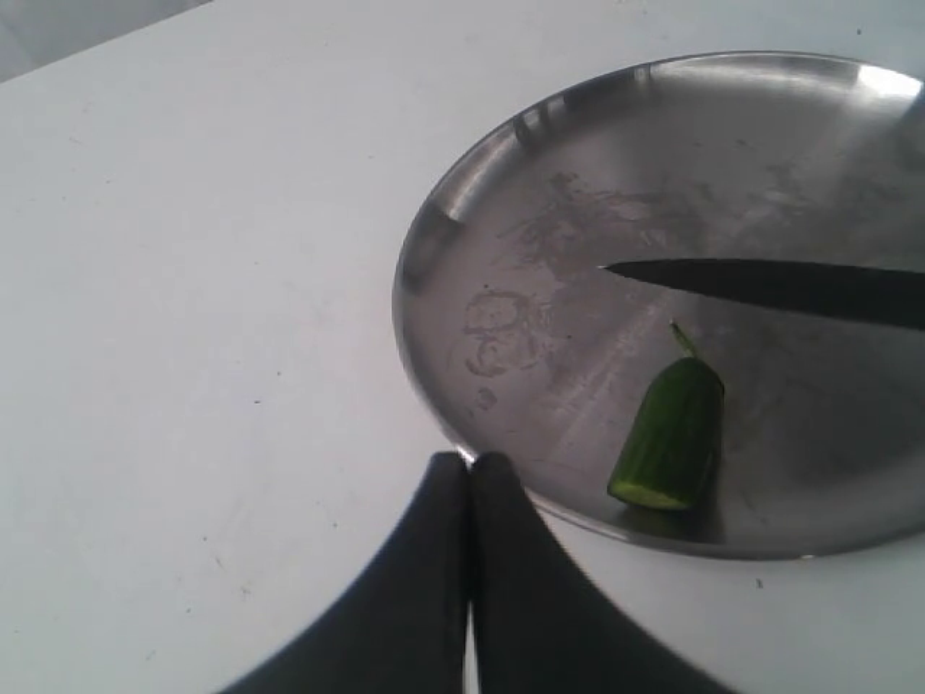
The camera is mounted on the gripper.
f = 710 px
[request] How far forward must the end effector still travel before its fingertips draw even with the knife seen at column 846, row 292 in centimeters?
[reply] 14.1
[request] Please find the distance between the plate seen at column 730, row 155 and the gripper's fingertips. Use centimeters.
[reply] 25.1
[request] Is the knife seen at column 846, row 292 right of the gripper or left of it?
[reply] right
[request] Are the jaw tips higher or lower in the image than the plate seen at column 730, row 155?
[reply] lower
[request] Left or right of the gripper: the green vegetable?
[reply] right
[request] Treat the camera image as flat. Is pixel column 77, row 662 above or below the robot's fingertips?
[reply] below
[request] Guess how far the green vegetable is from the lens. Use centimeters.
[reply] 21.2
